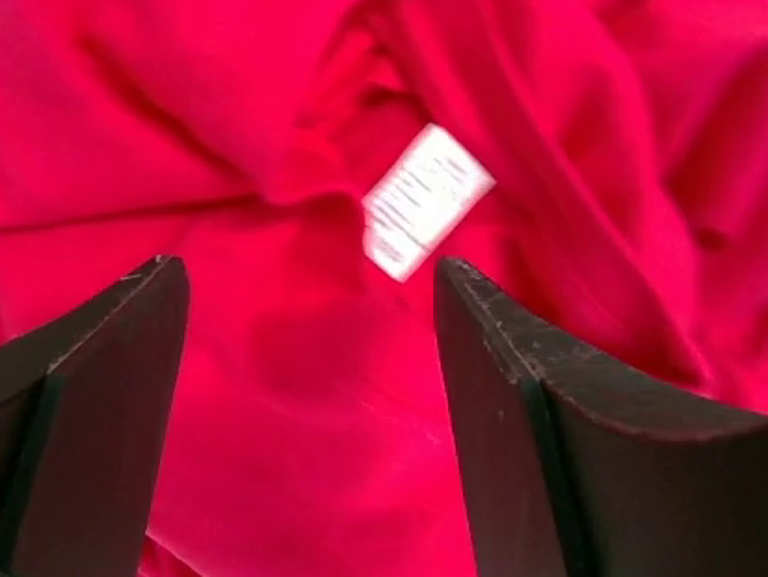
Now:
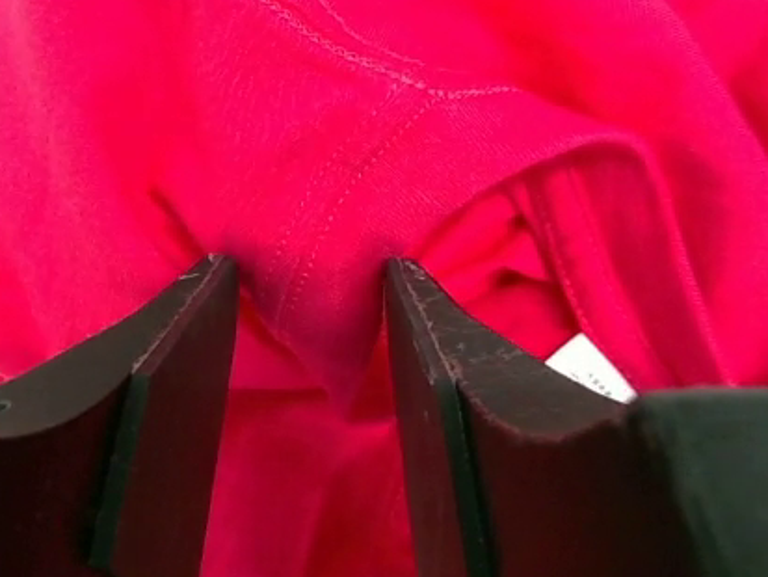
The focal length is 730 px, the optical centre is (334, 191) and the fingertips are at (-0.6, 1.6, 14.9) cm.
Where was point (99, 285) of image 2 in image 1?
[47, 123]
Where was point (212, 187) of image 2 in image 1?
[139, 22]
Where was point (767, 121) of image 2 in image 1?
out of view
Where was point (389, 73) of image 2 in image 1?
out of view
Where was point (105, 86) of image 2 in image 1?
out of view
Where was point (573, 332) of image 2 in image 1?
[431, 126]
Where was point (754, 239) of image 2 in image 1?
[552, 28]
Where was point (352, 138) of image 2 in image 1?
out of view
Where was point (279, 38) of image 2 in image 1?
out of view
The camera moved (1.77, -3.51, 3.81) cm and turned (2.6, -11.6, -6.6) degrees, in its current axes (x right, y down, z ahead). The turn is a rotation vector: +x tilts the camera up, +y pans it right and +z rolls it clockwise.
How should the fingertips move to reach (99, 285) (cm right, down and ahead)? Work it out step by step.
In image 1: (47, 123)
Lens distortion: small
With the camera's turn undone = (47, 123) rotated by (-2.6, 11.6, 6.6) degrees = (215, 137)
Shift in y = 137 − 285 = -148 px
Pixels from centre = 137 − 191 = -54 px
Depth = (focal length × move down − pixels from centre × move ahead) ÷ shift = (730 × (-3.51) − (-54) × 3.81) ÷ (-148) = (-2562.3 − (-205.74)) ÷ (-148) = -2356.56 ÷ (-148) = 15.9 cm
Right of the camera = (x − centre x) × depth ÷ focal length = (99 − 334) × 15.9 ÷ 730 = -5.1 cm
Down from the camera = (y − centre y) × depth ÷ focal length = (285 − 191) × 15.9 ÷ 730 = 2.0 cm
From the fingertips = (right, down, depth) − fingertips = (-5.1, 2.0, 15.9) − (-0.6, 1.6, 14.9) = (-4.5, 0.4, 1.0) cm
If I closed now, would that point be between the fingertips? maybe
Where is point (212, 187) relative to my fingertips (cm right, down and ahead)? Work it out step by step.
In image 1: (139, 22)
Lens distortion: small
With the camera's turn undone = (139, 22) rotated by (-2.6, 11.6, 6.6) degrees = (310, 49)
Shift in y = 49 − 187 = -138 px
Pixels from centre = 49 − 191 = -142 px
Depth = (focal length × move down − pixels from centre × move ahead) ÷ shift = (730 × (-3.51) − (-142) × 3.81) ÷ (-138) = (-2562.3 − (-541.02)) ÷ (-138) = -2021.28 ÷ (-138) = 14.6 cm
Right of the camera = (x − centre x) × depth ÷ focal length = (212 − 334) × 14.6 ÷ 730 = -2.4 cm
Down from the camera = (y − centre y) × depth ÷ focal length = (187 − 191) × 14.6 ÷ 730 = -0.1 cm
From the fingertips = (right, down, depth) − fingertips = (-2.4, -0.1, 14.6) − (-0.6, 1.6, 14.9) = (-1.8, -1.7, -0.3) cm
If I closed now, would that point be between the fingertips? maybe
